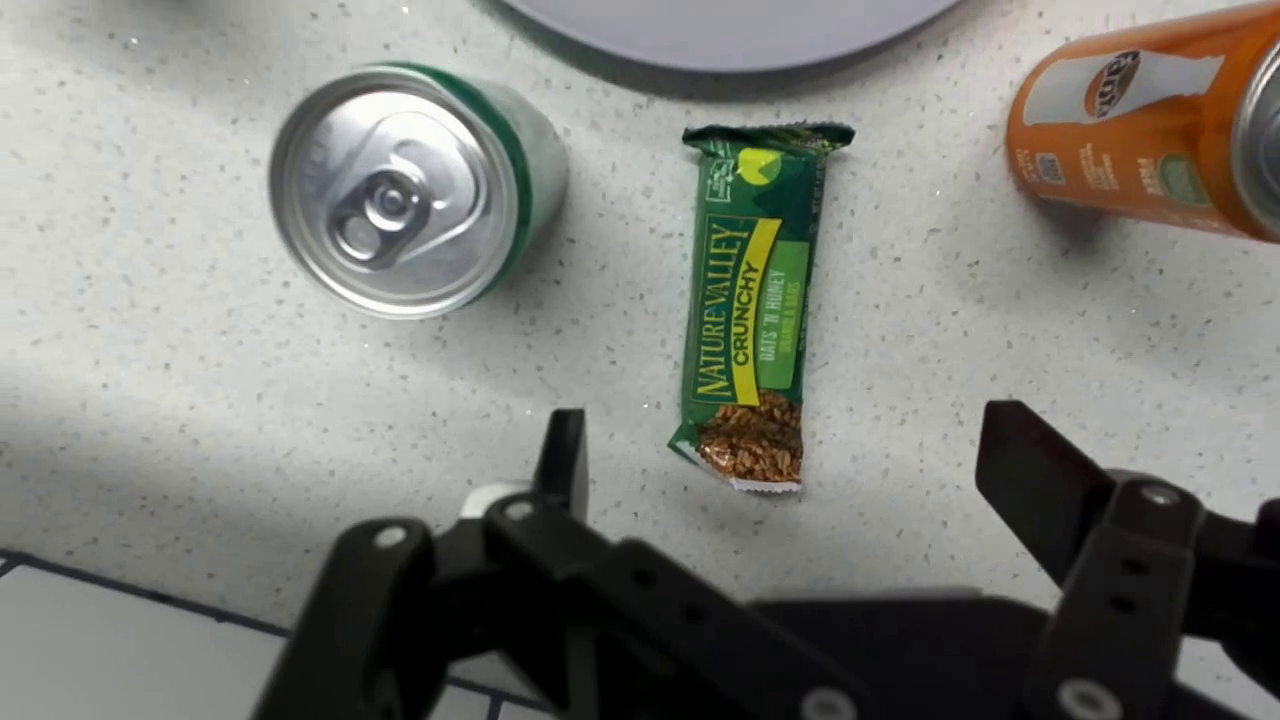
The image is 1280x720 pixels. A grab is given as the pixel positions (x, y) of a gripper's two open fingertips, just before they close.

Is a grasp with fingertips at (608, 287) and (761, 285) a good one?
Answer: No

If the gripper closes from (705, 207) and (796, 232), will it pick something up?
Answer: No

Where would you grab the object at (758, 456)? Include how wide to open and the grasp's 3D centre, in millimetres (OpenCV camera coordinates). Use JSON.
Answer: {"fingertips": [[659, 306], [828, 318]], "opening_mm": 63, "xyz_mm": [36, -15, 269]}

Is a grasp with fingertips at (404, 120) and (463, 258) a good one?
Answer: No

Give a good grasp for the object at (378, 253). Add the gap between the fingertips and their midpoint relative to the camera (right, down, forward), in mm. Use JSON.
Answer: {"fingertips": [[380, 32], [482, 332]], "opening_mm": 77, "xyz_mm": [-54, -41, 187]}

